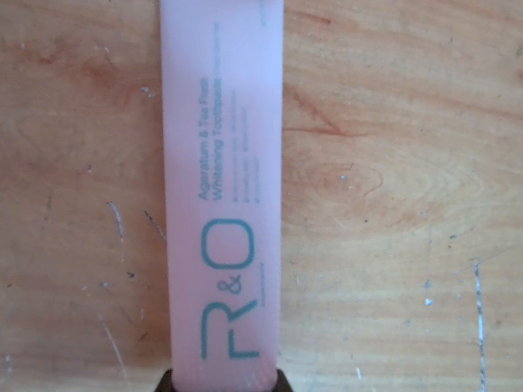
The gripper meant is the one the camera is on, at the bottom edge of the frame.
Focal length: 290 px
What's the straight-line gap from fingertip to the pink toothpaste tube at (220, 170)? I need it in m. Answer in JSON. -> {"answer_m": 0.065}
